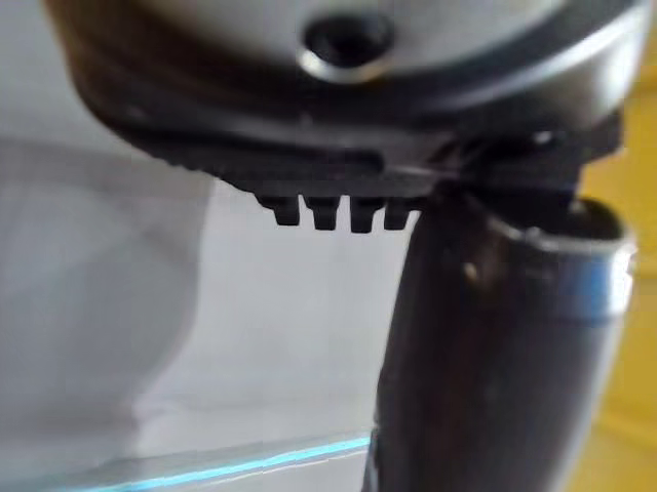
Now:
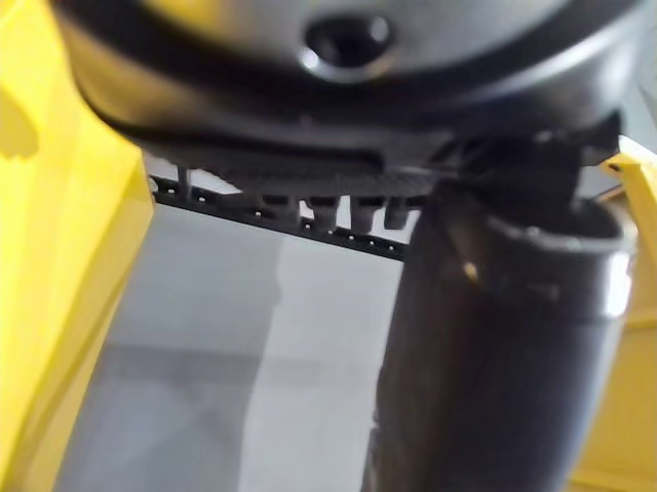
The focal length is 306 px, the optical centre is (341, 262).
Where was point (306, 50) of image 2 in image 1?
moved
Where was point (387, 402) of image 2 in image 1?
on the gripper
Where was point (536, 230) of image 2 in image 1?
on the gripper
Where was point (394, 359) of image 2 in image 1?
on the gripper
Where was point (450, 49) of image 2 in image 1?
moved
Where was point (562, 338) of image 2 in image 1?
on the gripper
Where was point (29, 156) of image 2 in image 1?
out of view
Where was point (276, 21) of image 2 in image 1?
moved
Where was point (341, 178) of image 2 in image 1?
on the gripper
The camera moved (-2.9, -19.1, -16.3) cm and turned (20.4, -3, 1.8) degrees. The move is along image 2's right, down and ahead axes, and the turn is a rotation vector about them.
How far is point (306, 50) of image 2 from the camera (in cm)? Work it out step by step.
In image 1: it moved, so can't triangulate
Depth by eye ≈ 4.4 cm
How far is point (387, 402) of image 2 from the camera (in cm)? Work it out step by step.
In image 1: it moves with the camera, so can't triangulate
Depth by eye ≈ 6.6 cm
